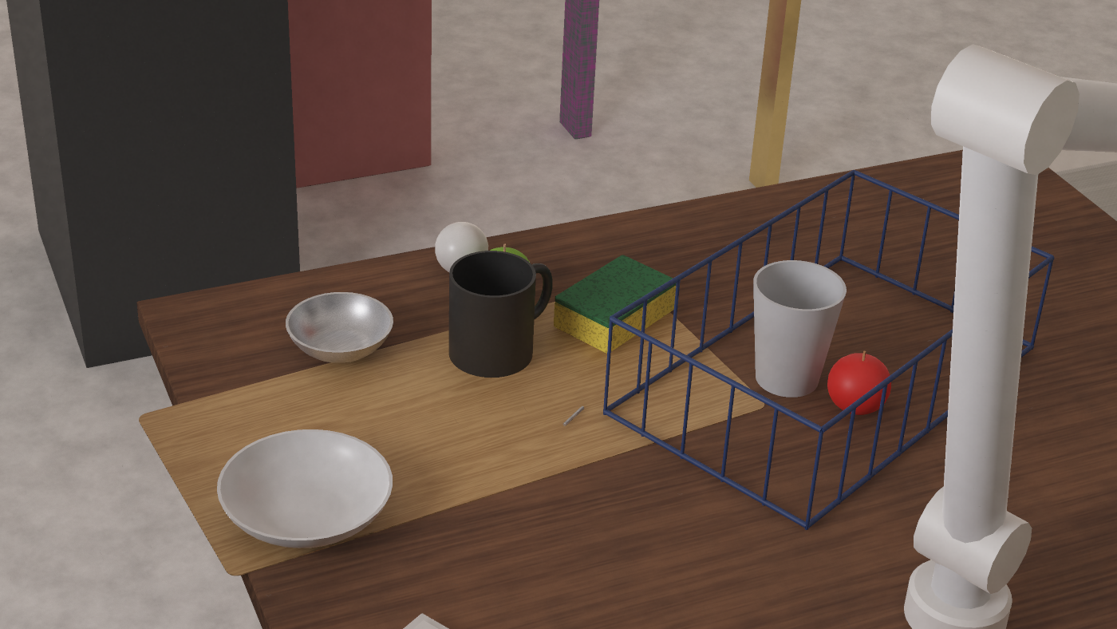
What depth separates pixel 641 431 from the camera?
1703mm

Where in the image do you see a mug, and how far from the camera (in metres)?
[495,320], 1.736 metres

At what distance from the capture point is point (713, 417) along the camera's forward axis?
5.694 ft

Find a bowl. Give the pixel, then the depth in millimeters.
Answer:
[305,488], 1617 millimeters

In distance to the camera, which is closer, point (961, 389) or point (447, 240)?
point (961, 389)

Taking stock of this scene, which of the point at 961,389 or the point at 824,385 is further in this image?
the point at 824,385

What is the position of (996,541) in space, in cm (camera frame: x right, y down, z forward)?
(34.5, 17.9, 142.5)

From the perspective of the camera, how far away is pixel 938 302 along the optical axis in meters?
1.91

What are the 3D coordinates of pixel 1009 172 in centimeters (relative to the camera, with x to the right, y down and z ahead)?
(29.4, -9.3, 117.9)

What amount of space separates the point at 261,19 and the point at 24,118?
0.69 meters

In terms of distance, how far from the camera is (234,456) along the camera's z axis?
1.60 m

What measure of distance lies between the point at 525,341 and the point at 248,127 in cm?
145.2

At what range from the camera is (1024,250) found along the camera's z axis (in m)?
1.23

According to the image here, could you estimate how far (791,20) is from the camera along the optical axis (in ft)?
11.85

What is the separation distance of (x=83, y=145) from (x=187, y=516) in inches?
25.08

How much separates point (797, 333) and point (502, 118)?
243.1 cm

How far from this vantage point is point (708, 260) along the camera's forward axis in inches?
69.22

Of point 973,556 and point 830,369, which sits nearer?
point 973,556

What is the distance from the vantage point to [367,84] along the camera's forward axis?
3.71 meters
